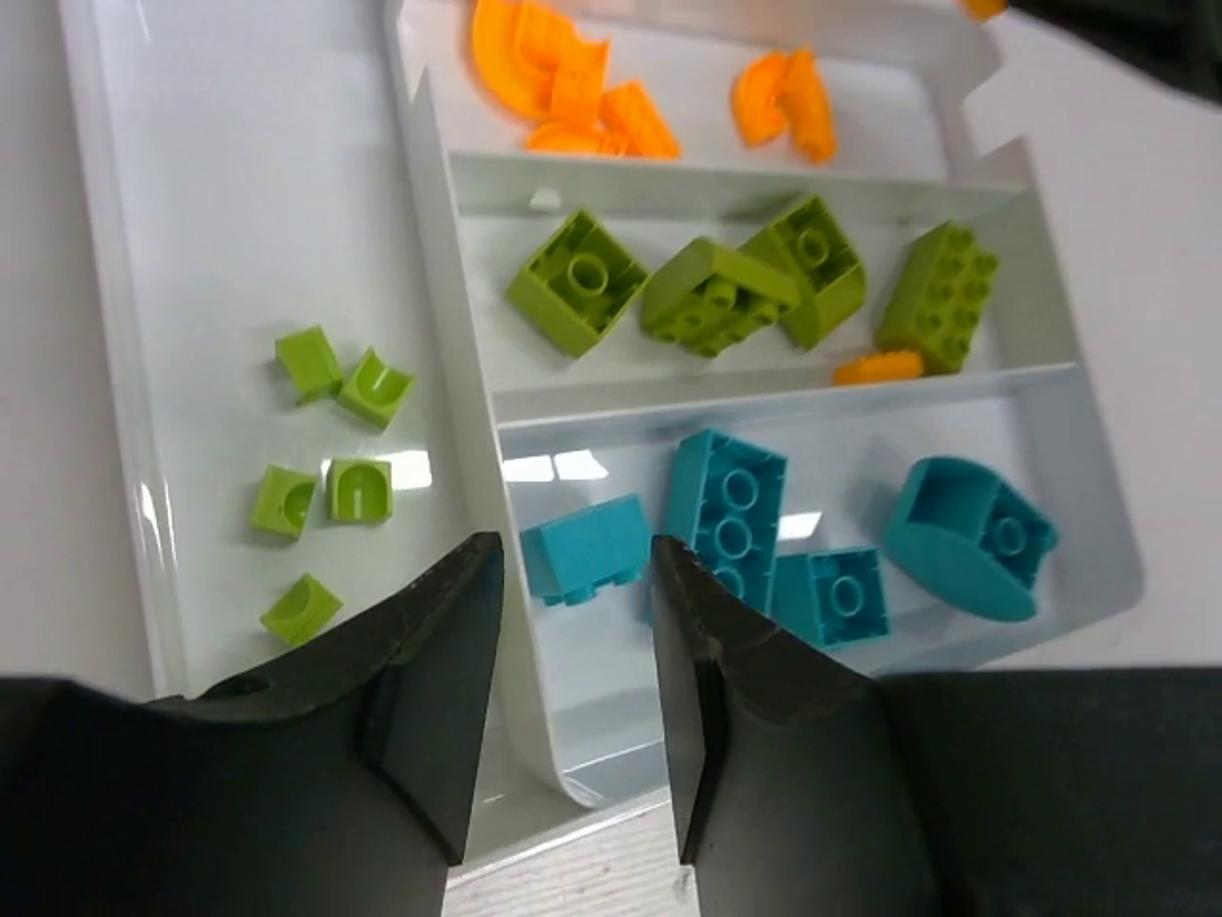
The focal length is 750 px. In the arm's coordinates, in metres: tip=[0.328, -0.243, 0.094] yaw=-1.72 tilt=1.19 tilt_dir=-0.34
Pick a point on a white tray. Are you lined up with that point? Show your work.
White tray: at (256, 205)
Going straight down, the gripper lands at: (519, 575)
Offset right in the image ≈ -0.072 m
Offset up in the image ≈ 0.108 m
Image right, in the arm's axes = (cos(yaw), sin(yaw)) = (cos(-1.72), sin(-1.72)) = (-0.149, -0.989)
Image up, in the arm's axes = (-sin(yaw), cos(yaw)) = (0.989, -0.149)
Move = offset right × image right + offset up × image up = -0.072 × (-0.149, -0.989) + 0.108 × (0.989, -0.149) = (0.118, 0.055) m
Target = tip + move = (0.328, -0.243) + (0.118, 0.055) = (0.446, -0.188) m
Length of the move = √(0.118² + 0.055²) = 0.130 m
Lined up (within 0.02 m)? 0.130 ≥ 0.02, so no
